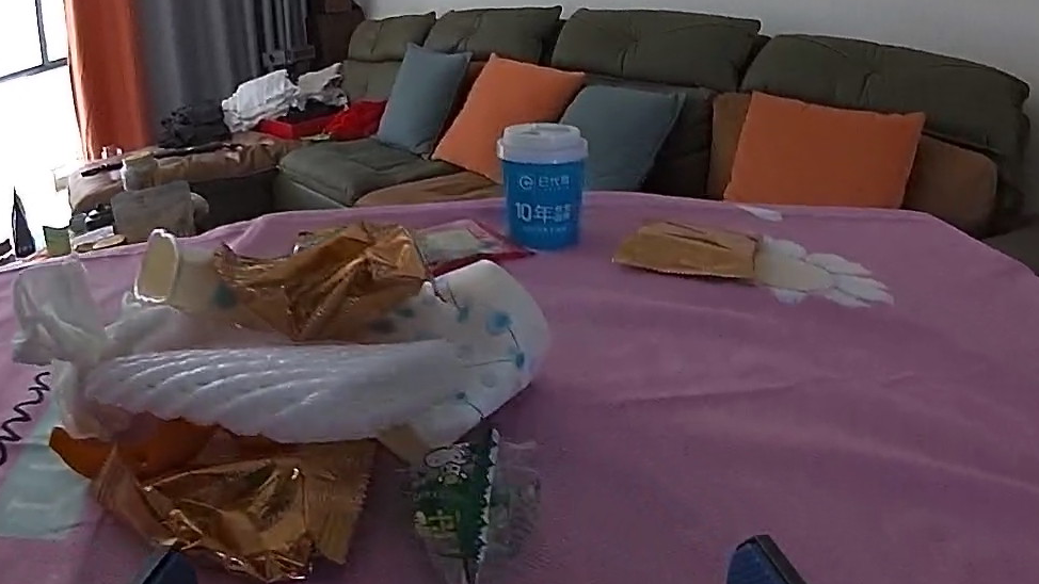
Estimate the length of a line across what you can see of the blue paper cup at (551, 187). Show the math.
True span ≈ 5.2 cm
Endpoints: (502, 187), (584, 187)
Span in pixels = 584 − 502 = 82 px
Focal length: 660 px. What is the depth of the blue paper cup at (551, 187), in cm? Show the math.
Depth = focal length × true span / span in pixels = 660 × 5.2 / 82 = 41.9 cm
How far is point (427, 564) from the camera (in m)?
0.19
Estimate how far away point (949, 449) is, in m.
0.21
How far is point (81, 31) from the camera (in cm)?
286.2
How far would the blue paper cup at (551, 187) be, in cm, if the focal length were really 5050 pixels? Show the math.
Depth = focal length × true span / span in pixels = 5050 × 5.2 / 82 = 320.2 cm
